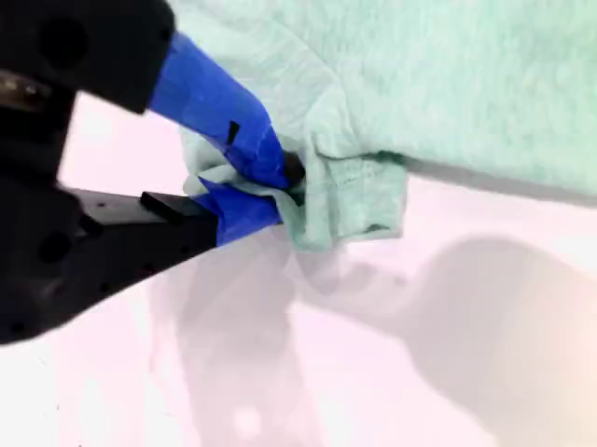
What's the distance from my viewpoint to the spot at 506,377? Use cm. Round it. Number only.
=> 8
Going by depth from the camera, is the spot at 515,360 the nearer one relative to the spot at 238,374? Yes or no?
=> yes
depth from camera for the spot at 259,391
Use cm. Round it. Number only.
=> 12
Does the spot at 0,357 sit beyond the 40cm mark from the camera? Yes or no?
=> no
